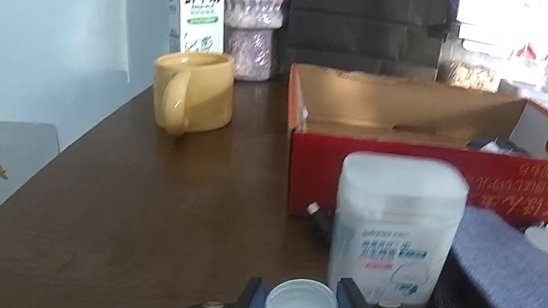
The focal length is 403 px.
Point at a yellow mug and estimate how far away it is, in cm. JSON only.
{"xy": [192, 97], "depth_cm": 41.8}
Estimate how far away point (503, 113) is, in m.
0.495
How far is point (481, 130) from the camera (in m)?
0.507
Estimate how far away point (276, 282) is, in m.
0.246
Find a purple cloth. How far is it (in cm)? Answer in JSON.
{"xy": [532, 277], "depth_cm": 22.0}
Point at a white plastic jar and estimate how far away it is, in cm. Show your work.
Location: (394, 228)
Opposite edges: (333, 223), (453, 239)
Size in the image = √((453 − 333)² + (239 − 223)²) = 121 px
Physical size ≈ 6.4 cm
Distance from the camera = focal length × physical size ÷ size in the image = 403 × 6.4 ÷ 121 = 21.3 cm
